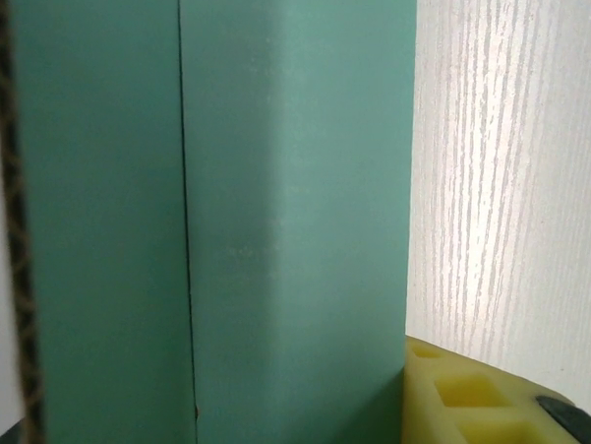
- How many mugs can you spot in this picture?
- There are no mugs in the picture.
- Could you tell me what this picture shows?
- It shows a close-up of a green cardboard box on a pale, wood-grained surface, with a yellow gripper finger with holes in it at the lower right.
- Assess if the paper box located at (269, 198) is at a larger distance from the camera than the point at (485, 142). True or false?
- false
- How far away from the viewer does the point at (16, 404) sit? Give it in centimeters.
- about 18.4 centimetres
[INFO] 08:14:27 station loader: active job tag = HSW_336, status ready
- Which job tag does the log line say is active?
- The active job tag is HSW_336.
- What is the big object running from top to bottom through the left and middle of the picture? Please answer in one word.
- Box
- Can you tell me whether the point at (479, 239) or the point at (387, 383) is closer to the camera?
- the point at (387, 383)
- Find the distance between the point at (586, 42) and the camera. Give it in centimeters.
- about 15.8 centimetres
